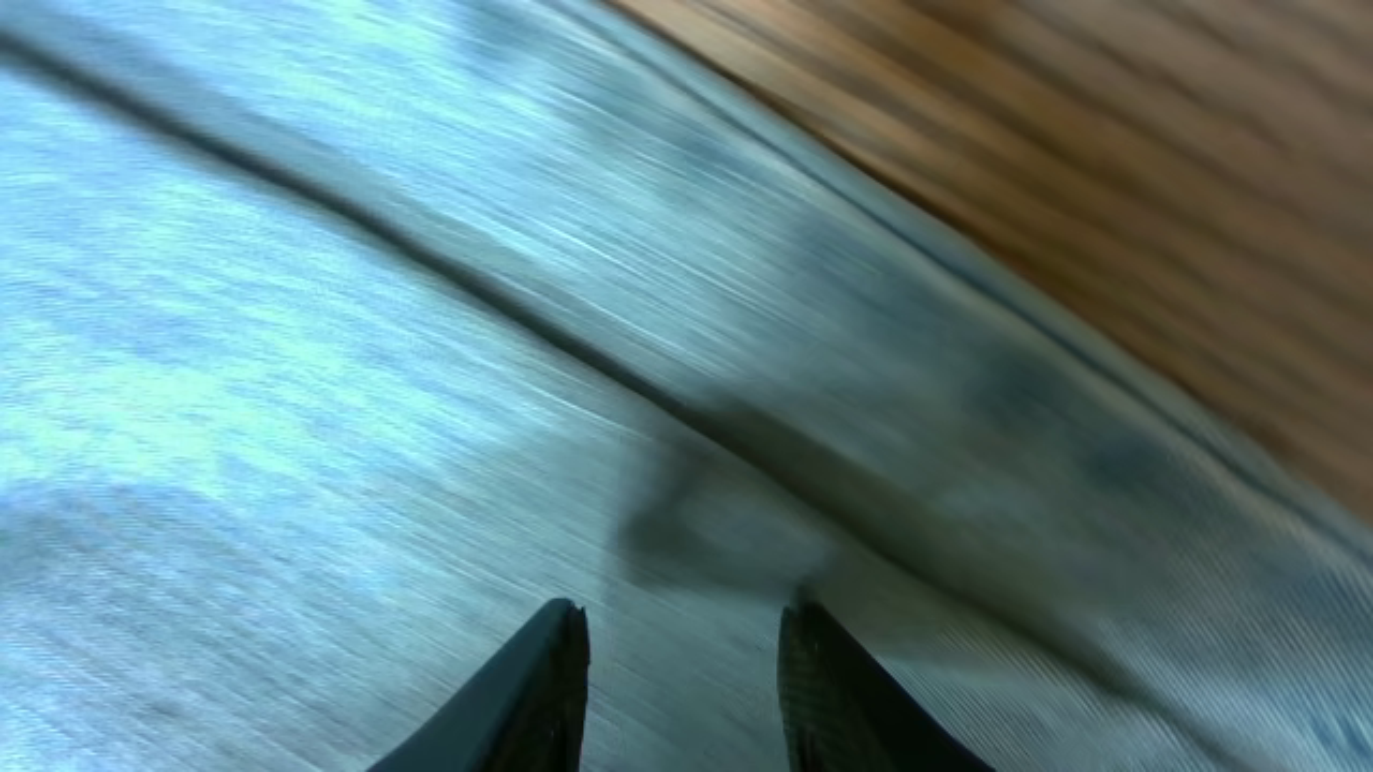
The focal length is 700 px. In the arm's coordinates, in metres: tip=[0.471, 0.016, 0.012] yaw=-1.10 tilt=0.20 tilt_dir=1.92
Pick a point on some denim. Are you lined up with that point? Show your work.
Denim: at (331, 464)
Where the gripper would land: (698, 569)
Error right in the image ≈ -0.064 m
Error up in the image ≈ 0.010 m
Image right, in the arm's axes = (cos(yaw), sin(yaw)) = (cos(-1.10), sin(-1.10)) = (0.454, -0.891)
Image up, in the arm's axes = (-sin(yaw), cos(yaw)) = (0.891, 0.454)
Move = error right × image right + error up × image up = -0.064 × (0.454, -0.891) + 0.010 × (0.891, 0.454) = (-0.020, 0.062) m
Target = tip + move = (0.471, 0.016) + (-0.020, 0.062) = (0.451, 0.078) m
Length of the move = √((-0.020)² + 0.062²) = 0.065 m
Lined up (within 0.02 m)? 0.065 ≥ 0.02, so no
